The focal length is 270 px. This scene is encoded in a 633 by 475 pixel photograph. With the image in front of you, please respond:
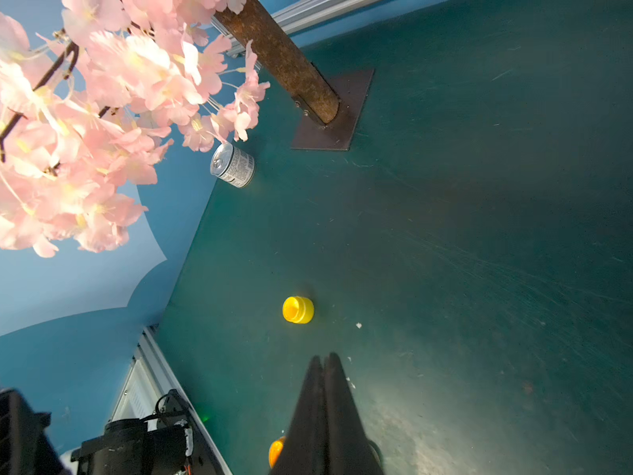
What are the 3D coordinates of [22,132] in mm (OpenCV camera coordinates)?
(-194, -64, 174)

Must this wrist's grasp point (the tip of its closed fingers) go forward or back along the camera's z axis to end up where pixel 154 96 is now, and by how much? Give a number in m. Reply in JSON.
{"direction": "forward", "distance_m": 0.082}

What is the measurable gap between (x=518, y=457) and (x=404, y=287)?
0.158 meters

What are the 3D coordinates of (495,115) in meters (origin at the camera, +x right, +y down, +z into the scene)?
(0.208, -0.132, 0.300)

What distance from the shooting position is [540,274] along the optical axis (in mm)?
244

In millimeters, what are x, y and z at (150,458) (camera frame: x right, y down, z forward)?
(-241, 298, 407)

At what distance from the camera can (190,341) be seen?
0.549 meters

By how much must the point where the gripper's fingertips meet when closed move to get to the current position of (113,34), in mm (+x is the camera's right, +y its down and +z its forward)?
(-124, -160, 58)

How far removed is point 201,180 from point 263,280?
0.347 m

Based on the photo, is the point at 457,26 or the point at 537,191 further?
the point at 457,26

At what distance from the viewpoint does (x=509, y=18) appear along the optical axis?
318 millimetres

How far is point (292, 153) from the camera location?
0.508 meters

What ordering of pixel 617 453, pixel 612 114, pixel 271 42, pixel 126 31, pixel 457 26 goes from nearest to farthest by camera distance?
1. pixel 126 31
2. pixel 617 453
3. pixel 612 114
4. pixel 271 42
5. pixel 457 26

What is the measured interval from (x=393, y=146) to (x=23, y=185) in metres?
0.374

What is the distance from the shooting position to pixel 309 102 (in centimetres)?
42.7

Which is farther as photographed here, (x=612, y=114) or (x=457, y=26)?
(x=457, y=26)

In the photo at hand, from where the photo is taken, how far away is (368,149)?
1.310 ft

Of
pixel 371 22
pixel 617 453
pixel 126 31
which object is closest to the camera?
pixel 126 31

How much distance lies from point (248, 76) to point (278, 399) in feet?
1.231

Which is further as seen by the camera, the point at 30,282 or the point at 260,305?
the point at 30,282

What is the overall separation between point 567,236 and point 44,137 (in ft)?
1.373

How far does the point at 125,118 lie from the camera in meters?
0.193

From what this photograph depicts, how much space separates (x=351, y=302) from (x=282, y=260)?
0.485ft

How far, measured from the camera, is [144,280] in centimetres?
64.5

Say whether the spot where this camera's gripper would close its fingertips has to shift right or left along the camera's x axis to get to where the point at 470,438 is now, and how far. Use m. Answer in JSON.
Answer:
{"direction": "right", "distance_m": 0.138}

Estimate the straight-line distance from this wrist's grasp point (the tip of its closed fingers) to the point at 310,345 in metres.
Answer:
0.291

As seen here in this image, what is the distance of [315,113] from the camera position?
1.457 ft
